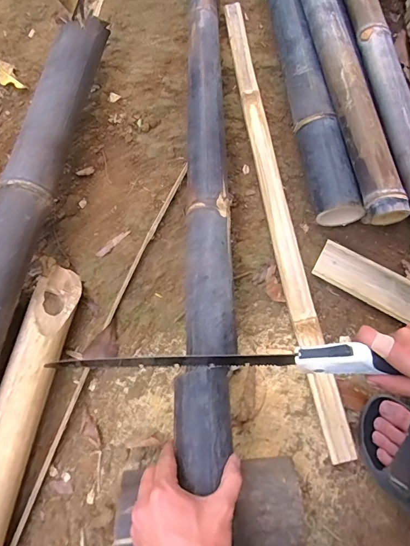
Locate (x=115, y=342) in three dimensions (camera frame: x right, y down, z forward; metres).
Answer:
(-0.133, 0.101, 0.616)

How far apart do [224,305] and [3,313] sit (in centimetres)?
28.5

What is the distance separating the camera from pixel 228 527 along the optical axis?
376 mm

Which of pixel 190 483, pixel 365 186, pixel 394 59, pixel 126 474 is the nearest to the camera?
pixel 190 483

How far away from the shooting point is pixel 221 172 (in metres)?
0.567

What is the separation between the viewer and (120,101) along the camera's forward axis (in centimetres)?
73.6

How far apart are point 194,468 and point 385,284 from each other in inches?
15.74

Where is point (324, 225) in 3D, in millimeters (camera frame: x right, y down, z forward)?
(208, -83, 646)

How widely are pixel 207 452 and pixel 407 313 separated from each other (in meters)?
0.382

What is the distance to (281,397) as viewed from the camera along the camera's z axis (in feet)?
1.931

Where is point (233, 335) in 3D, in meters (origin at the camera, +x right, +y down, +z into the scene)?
(0.036, 0.072, 0.473)

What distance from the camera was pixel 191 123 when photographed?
0.610 metres

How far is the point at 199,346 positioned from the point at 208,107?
381 mm

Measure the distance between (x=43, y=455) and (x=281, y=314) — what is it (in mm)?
389

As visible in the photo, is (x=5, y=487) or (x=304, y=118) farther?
(x=304, y=118)

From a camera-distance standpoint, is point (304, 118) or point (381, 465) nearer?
point (381, 465)

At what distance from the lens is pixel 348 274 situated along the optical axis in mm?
628

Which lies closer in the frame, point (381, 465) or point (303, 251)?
point (381, 465)

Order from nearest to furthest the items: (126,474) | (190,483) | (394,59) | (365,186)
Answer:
(190,483) < (126,474) < (365,186) < (394,59)

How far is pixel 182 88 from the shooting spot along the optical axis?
2.448 ft

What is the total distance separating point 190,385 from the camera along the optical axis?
1.480 feet

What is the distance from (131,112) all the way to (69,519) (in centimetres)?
64.7

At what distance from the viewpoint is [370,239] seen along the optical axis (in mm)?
654
